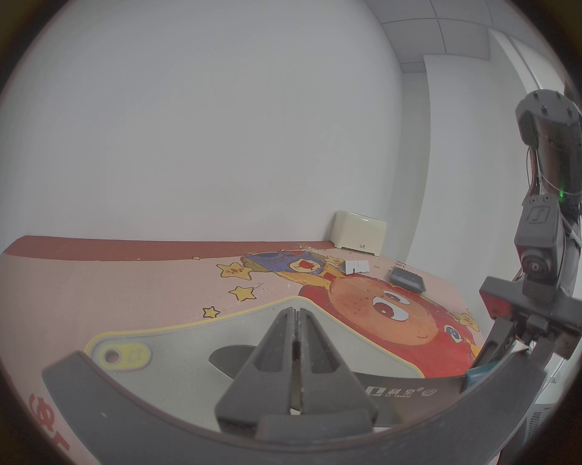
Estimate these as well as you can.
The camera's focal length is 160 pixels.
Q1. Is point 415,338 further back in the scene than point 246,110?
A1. No.

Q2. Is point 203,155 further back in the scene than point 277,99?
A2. No.

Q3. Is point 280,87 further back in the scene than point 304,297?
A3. Yes.

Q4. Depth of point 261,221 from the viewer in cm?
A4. 46.6

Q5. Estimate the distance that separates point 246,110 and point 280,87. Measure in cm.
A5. 15.1

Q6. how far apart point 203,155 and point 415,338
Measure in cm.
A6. 51.6

